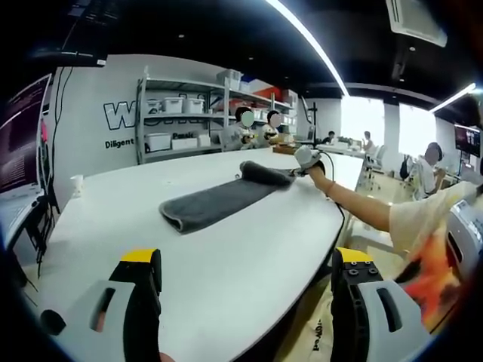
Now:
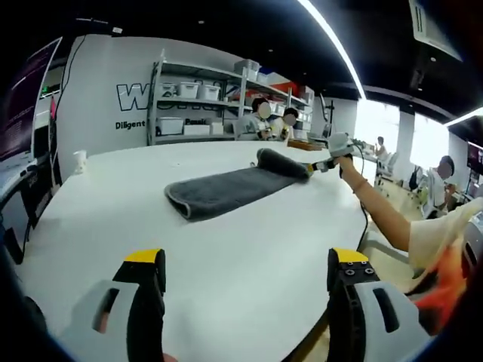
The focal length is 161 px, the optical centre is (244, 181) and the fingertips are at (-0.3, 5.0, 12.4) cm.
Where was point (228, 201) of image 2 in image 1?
[215, 214]
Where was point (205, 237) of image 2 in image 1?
[197, 246]
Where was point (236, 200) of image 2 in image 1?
[221, 212]
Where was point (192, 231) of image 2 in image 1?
[185, 241]
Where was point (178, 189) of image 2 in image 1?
[171, 206]
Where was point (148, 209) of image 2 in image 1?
[145, 225]
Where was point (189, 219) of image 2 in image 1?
[182, 232]
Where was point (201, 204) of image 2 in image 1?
[191, 218]
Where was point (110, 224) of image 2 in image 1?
[115, 241]
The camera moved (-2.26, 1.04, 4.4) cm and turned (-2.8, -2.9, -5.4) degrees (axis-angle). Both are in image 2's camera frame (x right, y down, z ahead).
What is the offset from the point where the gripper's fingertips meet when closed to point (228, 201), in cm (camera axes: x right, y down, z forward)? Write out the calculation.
Match in image 1: (215, 214)
Lens distortion: small
With the camera's turn undone = (215, 214) rotated by (2.8, 2.9, 5.4) degrees = (221, 203)
Parallax in x = 221 − 228 = -7 px, too small to triangulate
Depth ≈ 31.8 cm
Right of the camera ≈ -3.2 cm
Down from the camera ≈ 4.1 cm
From the fingertips = (right, down, depth) − fingertips = (-3.2, 4.1, 31.8) − (-0.3, 5.0, 12.4) = (-2.9, -0.9, 19.4) cm
Is that point where the fingertips would close? no
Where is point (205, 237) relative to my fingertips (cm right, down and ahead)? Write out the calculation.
Match in image 1: (197, 246)
Lens distortion: small
With the camera's turn undone = (197, 246) rotated by (2.8, 2.9, 5.4) degrees = (201, 232)
Parallax in y = 232 − 237 = -5 px, too small to triangulate
Depth ≈ 22.2 cm
Right of the camera ≈ -5.7 cm
Down from the camera ≈ 8.4 cm
From the fingertips = (right, down, depth) − fingertips = (-5.7, 8.4, 22.2) − (-0.3, 5.0, 12.4) = (-5.4, 3.4, 9.8) cm
Is that point where the fingertips would close? no
